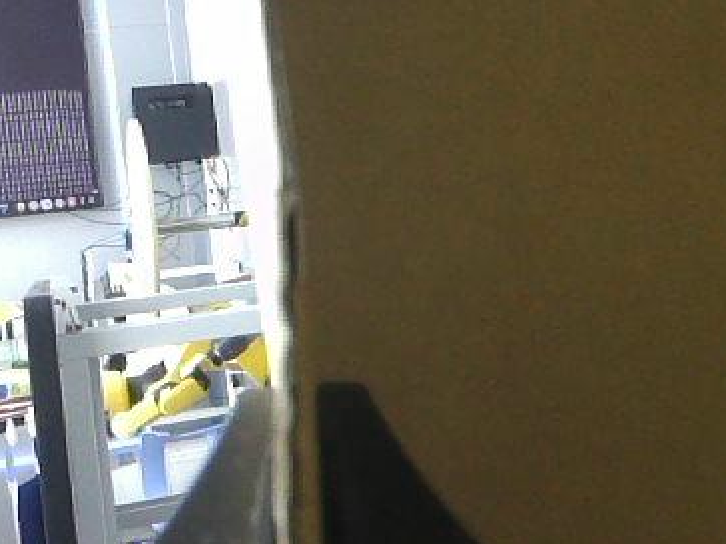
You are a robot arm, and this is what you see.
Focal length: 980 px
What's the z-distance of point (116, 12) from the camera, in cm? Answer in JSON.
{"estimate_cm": 652.6}
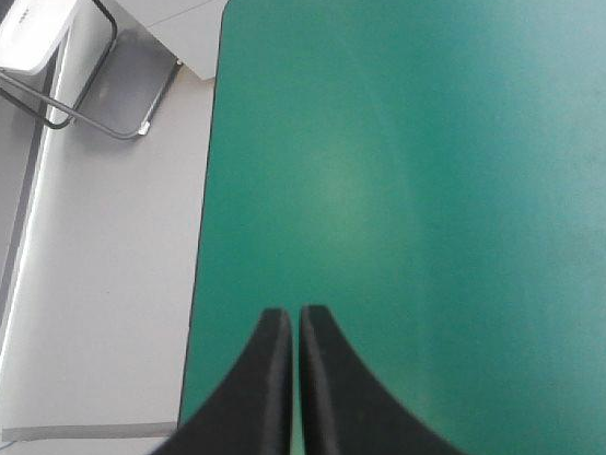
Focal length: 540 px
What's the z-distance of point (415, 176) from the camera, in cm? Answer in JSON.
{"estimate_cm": 38.9}
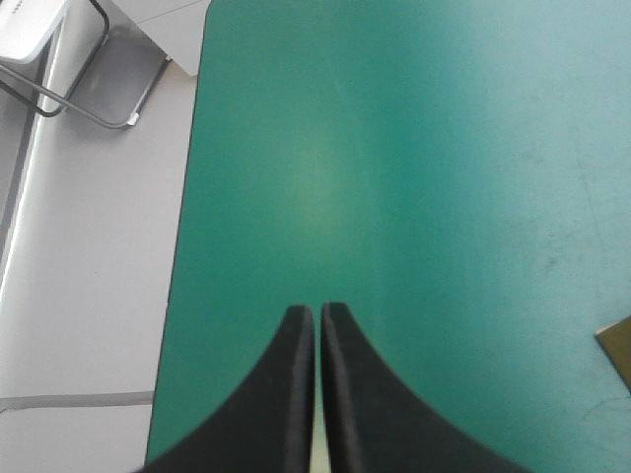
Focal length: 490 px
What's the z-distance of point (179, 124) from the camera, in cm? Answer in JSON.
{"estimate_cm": 153.7}
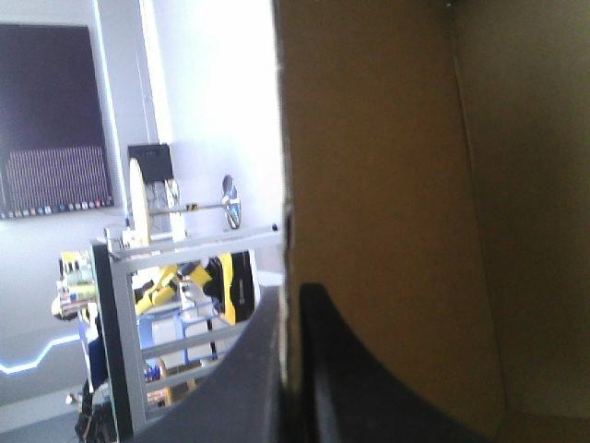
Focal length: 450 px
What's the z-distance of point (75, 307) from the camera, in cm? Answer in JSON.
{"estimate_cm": 266.5}
